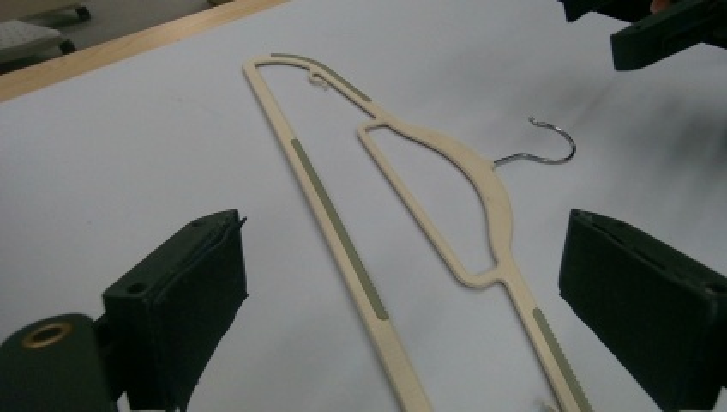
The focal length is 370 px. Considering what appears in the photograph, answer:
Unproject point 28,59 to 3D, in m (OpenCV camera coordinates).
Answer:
(-1.319, -0.578, 1.454)

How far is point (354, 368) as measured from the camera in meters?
0.177

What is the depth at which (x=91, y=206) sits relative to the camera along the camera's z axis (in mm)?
238

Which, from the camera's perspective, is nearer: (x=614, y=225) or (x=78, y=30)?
(x=614, y=225)

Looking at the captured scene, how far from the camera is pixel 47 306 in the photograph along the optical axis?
19.4 centimetres

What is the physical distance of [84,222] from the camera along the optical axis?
0.230m

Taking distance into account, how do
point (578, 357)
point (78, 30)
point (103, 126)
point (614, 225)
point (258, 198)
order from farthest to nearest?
point (78, 30), point (103, 126), point (258, 198), point (578, 357), point (614, 225)

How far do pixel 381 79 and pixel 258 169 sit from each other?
14.9 centimetres

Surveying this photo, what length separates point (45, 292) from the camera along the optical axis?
0.654 ft

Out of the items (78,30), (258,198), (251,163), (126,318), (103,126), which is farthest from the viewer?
(78,30)

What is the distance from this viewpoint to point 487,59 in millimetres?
370

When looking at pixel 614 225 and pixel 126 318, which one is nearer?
pixel 126 318

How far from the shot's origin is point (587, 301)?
8.6cm

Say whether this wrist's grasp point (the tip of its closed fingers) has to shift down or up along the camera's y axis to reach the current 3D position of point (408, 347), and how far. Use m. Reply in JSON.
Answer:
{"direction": "down", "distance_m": 0.063}

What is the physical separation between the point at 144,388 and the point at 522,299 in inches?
7.25

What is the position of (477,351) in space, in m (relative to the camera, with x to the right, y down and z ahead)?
(0.056, 0.072, 0.184)

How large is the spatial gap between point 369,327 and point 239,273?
0.113 m

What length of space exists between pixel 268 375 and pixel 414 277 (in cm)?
9.0

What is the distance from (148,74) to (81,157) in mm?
110

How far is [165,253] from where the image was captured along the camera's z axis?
75 mm

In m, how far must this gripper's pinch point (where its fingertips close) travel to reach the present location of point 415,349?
0.096

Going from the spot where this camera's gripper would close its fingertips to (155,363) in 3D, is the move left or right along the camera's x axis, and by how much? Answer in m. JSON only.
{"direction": "left", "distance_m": 0.045}

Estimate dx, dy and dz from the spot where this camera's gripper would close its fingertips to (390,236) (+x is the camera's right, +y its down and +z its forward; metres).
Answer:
(0.006, 0.011, 0.115)

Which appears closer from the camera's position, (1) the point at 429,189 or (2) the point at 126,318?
(2) the point at 126,318

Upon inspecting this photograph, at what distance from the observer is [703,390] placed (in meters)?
0.063

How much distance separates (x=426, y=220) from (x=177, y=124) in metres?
0.209

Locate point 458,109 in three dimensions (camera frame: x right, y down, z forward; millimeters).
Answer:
(80, -82, 314)
